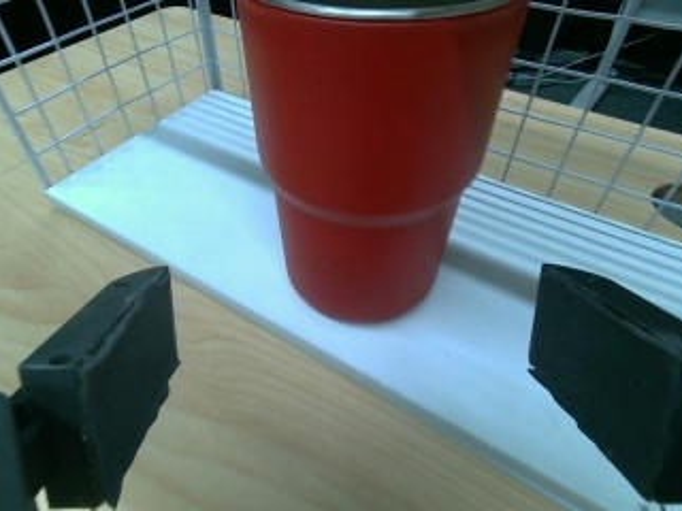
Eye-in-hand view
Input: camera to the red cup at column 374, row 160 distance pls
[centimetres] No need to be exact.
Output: 15 centimetres
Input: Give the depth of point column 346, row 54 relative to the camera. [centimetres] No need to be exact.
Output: 12 centimetres
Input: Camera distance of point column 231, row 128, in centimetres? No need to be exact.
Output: 33 centimetres
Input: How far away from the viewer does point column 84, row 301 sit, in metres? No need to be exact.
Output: 0.23 metres
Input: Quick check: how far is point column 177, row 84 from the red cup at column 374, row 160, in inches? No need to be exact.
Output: 12 inches
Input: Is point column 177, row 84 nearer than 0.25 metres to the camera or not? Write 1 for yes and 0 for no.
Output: 0
